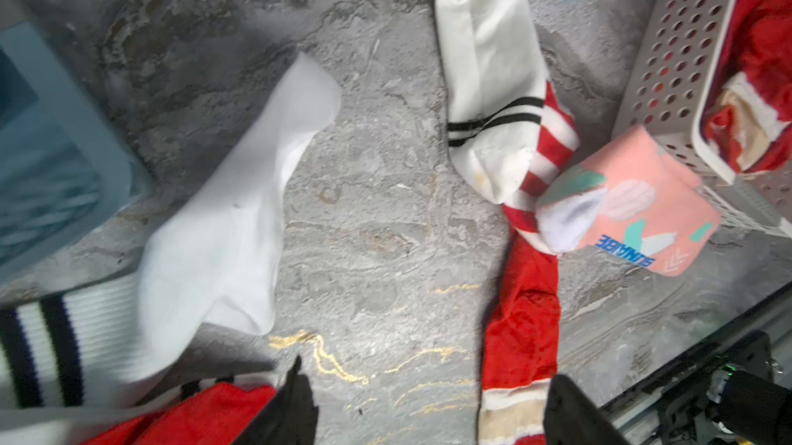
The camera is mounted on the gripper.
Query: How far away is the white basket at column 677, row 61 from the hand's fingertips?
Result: about 13.3 inches
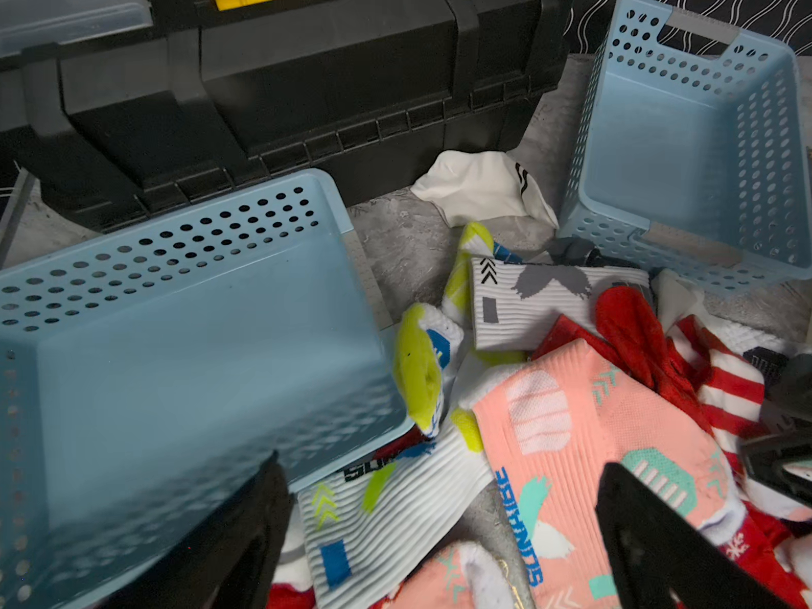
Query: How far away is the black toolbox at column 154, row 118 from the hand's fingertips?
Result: about 9.8 inches
